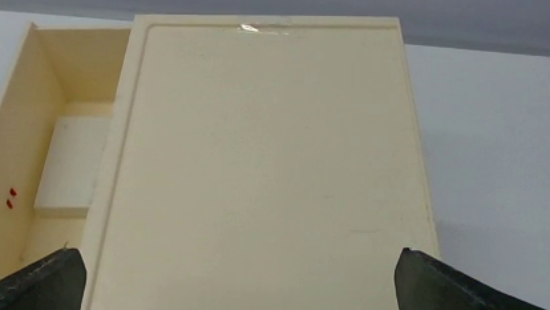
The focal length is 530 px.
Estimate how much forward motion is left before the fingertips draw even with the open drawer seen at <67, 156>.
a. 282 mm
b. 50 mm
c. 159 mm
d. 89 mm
c.
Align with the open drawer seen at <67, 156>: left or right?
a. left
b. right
a.
